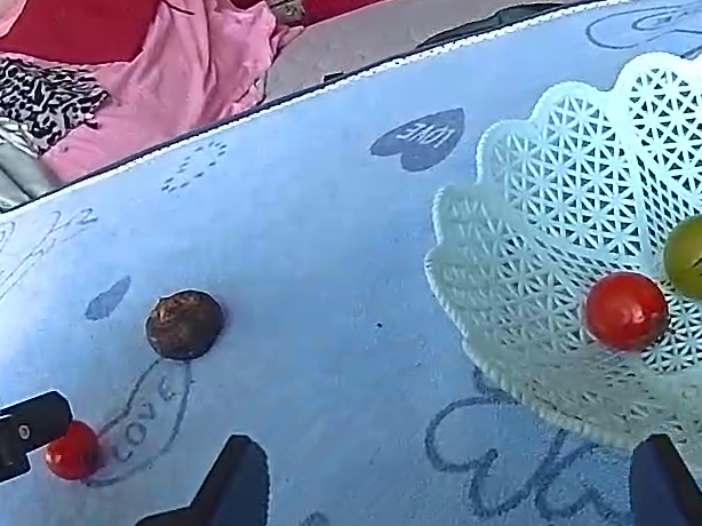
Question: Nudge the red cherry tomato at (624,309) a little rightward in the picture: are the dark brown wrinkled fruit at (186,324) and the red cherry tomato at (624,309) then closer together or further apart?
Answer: Further apart.

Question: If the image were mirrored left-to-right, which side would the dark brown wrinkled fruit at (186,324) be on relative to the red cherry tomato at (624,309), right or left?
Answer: Right.

